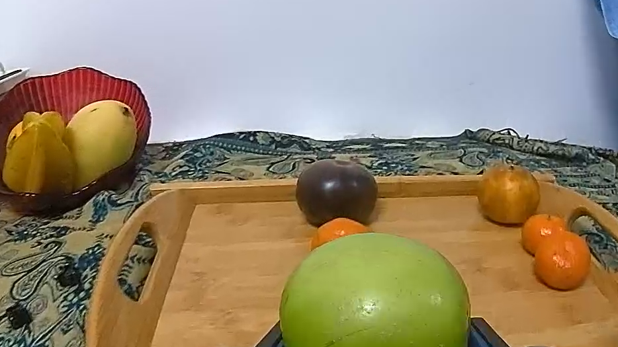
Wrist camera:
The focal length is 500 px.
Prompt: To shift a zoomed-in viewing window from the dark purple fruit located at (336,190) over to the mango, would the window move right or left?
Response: left

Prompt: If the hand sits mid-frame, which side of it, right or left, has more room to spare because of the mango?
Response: right

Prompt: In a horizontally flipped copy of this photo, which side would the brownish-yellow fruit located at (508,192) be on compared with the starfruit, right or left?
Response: left

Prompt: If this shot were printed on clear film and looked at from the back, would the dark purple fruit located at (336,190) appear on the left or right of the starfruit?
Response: left

